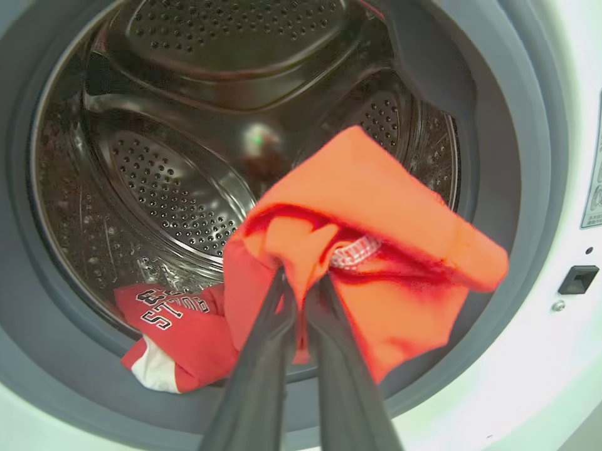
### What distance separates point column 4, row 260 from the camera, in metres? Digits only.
0.157

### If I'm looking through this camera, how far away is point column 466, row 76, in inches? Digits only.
5.2

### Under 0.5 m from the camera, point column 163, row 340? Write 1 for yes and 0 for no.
1

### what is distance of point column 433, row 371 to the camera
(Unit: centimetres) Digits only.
20.9

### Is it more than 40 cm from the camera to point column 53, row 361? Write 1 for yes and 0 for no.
0

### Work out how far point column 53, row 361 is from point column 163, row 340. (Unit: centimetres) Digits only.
7.4

